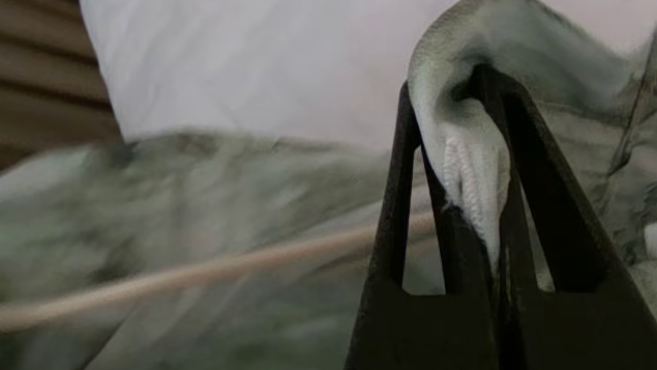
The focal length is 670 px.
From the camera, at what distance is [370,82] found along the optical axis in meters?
0.519

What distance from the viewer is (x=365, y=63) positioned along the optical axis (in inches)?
20.82

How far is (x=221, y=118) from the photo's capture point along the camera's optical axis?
0.647 m

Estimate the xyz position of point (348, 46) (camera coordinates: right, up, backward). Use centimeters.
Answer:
(1.7, 11.6, -54.7)

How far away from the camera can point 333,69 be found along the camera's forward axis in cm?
55.2

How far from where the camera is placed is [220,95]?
0.654 m

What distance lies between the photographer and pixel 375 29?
0.528 metres

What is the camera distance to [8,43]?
1561 millimetres

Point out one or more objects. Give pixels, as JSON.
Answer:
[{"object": "shirt", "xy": [475, 172]}, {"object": "cream wire hanger", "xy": [59, 302]}]

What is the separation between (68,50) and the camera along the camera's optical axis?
1684mm
